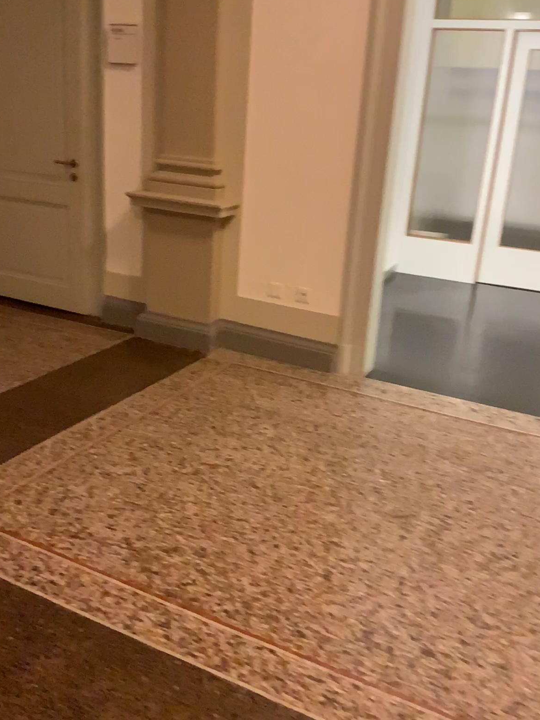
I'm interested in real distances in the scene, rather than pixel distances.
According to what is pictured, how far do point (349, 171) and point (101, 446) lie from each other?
191 centimetres

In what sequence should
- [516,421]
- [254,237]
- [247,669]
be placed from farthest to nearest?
[254,237], [516,421], [247,669]

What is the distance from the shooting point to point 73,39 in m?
4.36

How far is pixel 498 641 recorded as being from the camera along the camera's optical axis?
2.19 metres

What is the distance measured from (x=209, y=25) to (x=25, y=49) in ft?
4.37

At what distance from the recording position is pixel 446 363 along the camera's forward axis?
4469mm

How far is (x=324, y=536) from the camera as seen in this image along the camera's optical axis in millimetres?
2622

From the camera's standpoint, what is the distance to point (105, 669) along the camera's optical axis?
6.40ft

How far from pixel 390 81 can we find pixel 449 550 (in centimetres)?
234

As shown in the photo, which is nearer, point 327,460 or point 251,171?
point 327,460

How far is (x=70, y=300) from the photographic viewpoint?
4859mm

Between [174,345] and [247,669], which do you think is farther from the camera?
[174,345]

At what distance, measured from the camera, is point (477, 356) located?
4.53 meters

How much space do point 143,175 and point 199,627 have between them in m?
2.92

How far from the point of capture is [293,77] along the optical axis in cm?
387

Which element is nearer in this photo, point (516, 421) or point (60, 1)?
point (516, 421)

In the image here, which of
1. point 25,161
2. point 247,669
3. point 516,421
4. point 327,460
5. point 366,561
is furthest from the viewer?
point 25,161

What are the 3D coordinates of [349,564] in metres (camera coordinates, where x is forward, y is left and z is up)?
(2.48, -0.26, -0.67)

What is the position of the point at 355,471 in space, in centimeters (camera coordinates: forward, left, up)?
(312, -36, -46)

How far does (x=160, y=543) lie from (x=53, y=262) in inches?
114

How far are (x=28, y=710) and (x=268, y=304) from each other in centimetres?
282

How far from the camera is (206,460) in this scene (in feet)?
10.2

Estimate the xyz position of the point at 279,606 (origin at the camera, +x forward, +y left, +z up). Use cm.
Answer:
(225, -3, -74)
